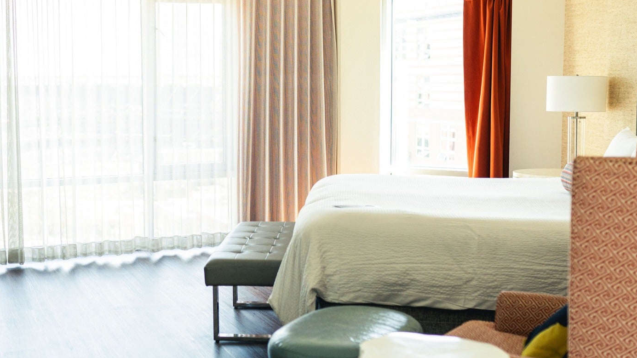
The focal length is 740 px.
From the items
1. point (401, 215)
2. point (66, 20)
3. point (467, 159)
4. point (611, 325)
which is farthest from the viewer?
point (467, 159)

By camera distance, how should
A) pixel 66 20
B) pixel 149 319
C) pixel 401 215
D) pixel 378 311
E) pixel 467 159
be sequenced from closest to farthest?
pixel 378 311
pixel 401 215
pixel 149 319
pixel 66 20
pixel 467 159

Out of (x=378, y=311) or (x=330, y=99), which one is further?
(x=330, y=99)

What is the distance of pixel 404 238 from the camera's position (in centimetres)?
309

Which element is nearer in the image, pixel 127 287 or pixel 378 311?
pixel 378 311

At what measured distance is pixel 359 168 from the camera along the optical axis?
19.5 feet

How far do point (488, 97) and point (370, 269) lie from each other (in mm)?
3205

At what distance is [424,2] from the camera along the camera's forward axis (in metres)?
6.15

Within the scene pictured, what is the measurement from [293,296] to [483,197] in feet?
3.81

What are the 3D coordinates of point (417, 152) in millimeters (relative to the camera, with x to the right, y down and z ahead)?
(840, -221, 6324)

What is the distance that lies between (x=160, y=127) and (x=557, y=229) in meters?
3.29

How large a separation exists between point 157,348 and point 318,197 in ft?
3.65

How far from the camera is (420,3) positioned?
20.2 feet

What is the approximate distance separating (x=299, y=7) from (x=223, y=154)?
4.14ft

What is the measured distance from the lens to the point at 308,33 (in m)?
5.67

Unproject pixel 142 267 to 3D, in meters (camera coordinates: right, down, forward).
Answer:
(-1.23, 0.62, 5.12)

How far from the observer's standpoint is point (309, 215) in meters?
3.33

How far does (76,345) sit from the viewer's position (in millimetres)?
3577

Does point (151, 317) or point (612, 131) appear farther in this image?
point (612, 131)

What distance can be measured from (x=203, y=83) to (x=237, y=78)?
261mm

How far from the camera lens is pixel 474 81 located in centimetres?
596

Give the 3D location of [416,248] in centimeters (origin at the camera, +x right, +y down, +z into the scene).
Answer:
(40, 29, 307)

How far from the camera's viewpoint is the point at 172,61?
5442 millimetres
